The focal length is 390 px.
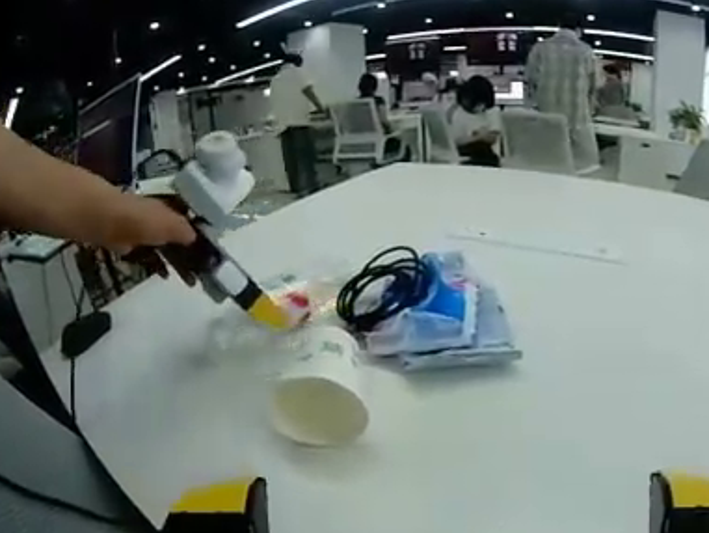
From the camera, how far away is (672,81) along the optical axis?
3.59 meters

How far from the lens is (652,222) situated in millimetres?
615

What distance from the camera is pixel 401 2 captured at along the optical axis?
202.91 inches

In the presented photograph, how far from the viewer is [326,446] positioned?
0.28 metres

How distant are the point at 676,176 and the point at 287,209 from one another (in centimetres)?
299.3

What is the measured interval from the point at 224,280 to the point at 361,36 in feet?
20.98

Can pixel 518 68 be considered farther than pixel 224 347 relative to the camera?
Yes

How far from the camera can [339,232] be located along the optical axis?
71.6cm

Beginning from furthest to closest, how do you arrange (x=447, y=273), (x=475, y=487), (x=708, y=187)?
(x=708, y=187) → (x=447, y=273) → (x=475, y=487)

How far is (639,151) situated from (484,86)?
4.313ft

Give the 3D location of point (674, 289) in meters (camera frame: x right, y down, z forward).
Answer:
(0.411, 0.020, 0.387)

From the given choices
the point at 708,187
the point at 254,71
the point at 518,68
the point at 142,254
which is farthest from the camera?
the point at 254,71

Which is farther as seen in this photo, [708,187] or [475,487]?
[708,187]

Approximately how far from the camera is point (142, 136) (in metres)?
5.29

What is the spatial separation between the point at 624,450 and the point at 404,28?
21.421 feet

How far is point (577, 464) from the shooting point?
0.21 m

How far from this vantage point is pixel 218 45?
17.968ft

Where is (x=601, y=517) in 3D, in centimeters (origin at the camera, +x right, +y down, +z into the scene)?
(14.4, 15.5, 16.9)

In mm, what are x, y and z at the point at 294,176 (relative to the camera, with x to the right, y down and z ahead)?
(-659, -953, 4093)

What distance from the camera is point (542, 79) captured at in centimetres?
231.6

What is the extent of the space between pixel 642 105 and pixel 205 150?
19.742 ft

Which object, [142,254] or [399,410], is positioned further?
[142,254]

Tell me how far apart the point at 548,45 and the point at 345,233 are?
8.217ft
